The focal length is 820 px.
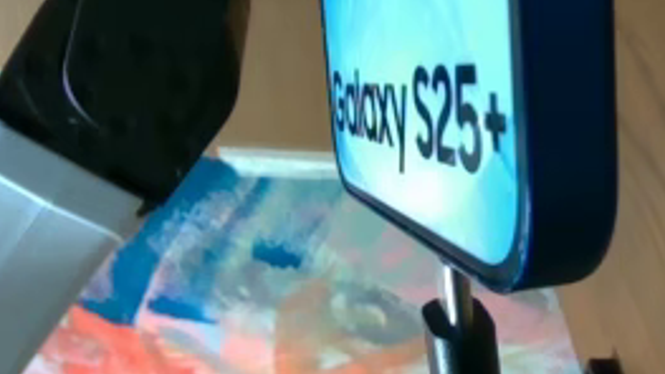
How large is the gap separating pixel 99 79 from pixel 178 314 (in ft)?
2.90

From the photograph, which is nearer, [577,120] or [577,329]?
[577,120]

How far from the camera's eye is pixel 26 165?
25.9 centimetres

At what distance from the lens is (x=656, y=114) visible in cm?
55.9

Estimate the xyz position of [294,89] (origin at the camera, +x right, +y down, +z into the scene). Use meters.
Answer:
(-0.036, -0.101, 0.886)

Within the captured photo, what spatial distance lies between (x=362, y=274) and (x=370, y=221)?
0.09 meters

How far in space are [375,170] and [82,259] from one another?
0.18 m

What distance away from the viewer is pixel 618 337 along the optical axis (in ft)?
1.97

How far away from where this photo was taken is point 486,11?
58 mm

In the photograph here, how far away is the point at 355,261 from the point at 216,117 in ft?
2.64

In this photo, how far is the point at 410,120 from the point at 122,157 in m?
0.19

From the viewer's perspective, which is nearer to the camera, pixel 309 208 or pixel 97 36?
pixel 97 36

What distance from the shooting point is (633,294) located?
1.897 feet

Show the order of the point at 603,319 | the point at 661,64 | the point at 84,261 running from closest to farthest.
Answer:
the point at 84,261 → the point at 661,64 → the point at 603,319

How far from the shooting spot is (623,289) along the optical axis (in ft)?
1.95

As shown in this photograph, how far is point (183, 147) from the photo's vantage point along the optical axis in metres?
0.25

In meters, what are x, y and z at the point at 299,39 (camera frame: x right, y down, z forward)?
(-0.029, -0.149, 0.856)

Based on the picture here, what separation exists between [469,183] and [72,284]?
22.8cm

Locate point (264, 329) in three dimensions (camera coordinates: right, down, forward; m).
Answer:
(-0.086, 0.191, 1.108)

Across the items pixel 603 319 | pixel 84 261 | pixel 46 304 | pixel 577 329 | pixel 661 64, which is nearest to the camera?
pixel 84 261

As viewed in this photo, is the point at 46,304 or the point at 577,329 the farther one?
the point at 577,329

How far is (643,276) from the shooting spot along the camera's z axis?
0.56 m

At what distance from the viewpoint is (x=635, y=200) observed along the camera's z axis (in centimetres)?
58.4
